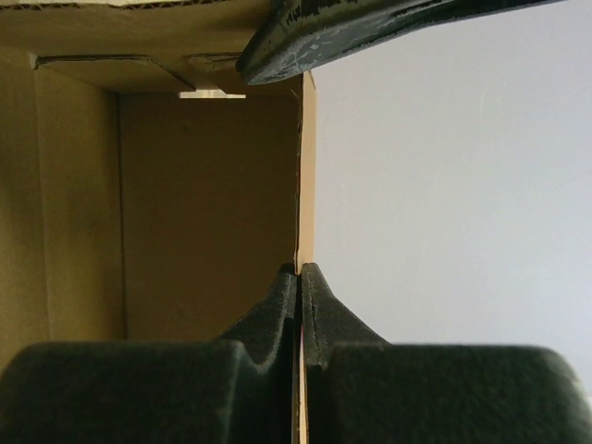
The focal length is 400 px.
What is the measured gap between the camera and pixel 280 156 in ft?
0.585

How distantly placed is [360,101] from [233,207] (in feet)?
1.342

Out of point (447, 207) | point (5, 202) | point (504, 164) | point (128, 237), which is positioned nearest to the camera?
point (5, 202)

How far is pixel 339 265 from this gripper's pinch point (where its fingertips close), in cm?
51.4

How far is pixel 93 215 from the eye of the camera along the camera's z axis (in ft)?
0.556

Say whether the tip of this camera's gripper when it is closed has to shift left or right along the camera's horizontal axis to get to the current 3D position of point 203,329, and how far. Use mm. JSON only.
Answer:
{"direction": "left", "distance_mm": 46}

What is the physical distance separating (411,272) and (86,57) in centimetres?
59.4

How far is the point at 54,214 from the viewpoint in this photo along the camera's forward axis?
0.147 m

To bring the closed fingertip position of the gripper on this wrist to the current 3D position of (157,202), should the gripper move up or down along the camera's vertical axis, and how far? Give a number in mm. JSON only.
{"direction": "up", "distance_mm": 27}

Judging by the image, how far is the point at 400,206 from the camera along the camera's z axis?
1.973ft

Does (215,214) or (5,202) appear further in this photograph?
(215,214)

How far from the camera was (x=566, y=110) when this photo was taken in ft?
1.708

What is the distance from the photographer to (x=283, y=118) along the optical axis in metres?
0.176

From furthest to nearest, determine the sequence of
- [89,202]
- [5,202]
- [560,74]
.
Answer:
[560,74]
[89,202]
[5,202]

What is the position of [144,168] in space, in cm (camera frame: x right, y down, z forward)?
(-6.9, -2.4, 18.4)

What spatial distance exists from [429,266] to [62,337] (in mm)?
573

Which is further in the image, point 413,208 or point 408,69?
point 413,208

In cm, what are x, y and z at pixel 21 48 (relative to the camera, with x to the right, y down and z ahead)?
(-8.1, -5.1, 11.9)

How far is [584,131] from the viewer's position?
530mm

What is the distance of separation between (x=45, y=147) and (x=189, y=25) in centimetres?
7.9

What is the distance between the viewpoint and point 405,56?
51.5 cm

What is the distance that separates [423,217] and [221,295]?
475mm

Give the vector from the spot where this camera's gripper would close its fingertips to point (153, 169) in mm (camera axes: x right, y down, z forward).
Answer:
(-66, -41, 35)

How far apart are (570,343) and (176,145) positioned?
750mm

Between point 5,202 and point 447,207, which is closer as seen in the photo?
point 5,202

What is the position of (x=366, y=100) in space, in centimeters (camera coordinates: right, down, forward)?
(9.5, -16.4, 54.2)

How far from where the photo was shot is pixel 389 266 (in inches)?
25.49
